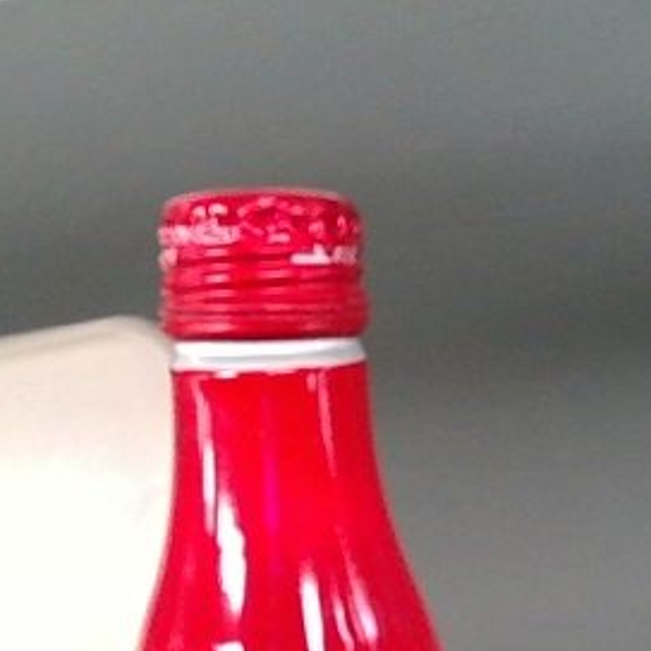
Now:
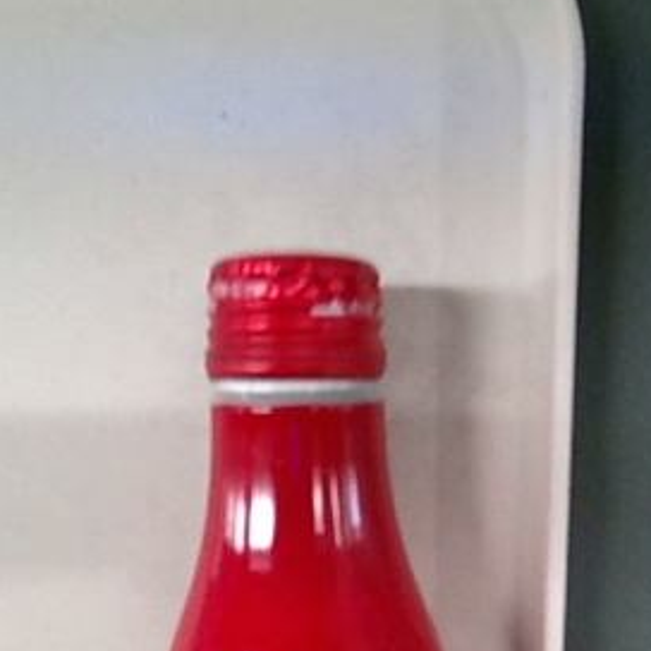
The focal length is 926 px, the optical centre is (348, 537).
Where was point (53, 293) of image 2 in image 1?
[4, 486]
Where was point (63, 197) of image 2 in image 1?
[4, 446]
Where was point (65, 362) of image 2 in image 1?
[12, 514]
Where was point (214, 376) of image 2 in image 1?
moved
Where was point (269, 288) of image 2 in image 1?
moved
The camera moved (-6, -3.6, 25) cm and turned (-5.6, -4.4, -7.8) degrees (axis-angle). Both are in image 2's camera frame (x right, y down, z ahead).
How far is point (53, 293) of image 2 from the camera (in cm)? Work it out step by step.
Same point in image 1: (4, 486)
Lens distortion: small
Corrected for the turn = (4, 486) rotated by (5.6, 4.4, 7.8) degrees = (95, 356)
Shift in y = 356 − 293 = 63 px
Pixels from centre = 356 − 537 = -181 px
Depth = (focal length × move down − pixels from centre × move ahead) ÷ shift = (926 × (-3.6) − (-181) × 25) ÷ 63 = (-3333.6 − (-4525)) ÷ 63 = 1191.4 ÷ 63 = 18.9 cm
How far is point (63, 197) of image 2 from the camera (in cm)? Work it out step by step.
Same point in image 1: (4, 446)
Lens distortion: small
Corrected for the turn = (4, 446) rotated by (5.6, 4.4, 7.8) degrees = (99, 316)
Shift in y = 316 − 197 = 119 px
Pixels from centre = 316 − 537 = -221 px
Depth = (focal length × move down − pixels from centre × move ahead) ÷ shift = (926 × (-3.6) − (-221) × 25) ÷ 119 = (-3333.6 − (-5525)) ÷ 119 = 2191.4 ÷ 119 = 18.4 cm
